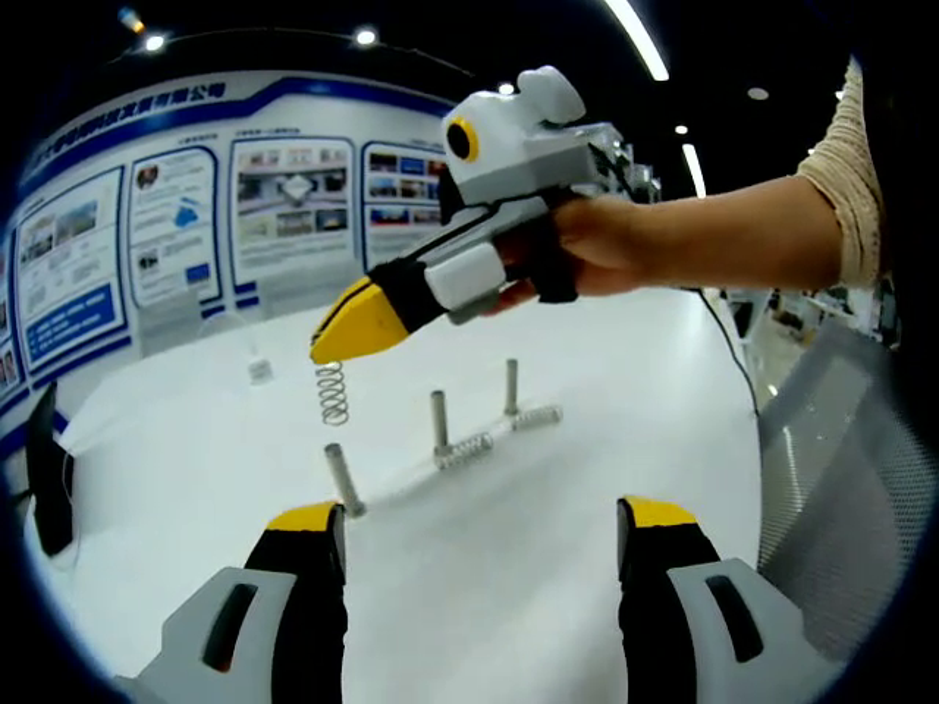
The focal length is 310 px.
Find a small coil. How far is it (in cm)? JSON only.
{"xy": [461, 453], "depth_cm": 25.2}
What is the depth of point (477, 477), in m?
0.231
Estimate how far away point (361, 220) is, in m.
2.080
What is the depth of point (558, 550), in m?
0.161
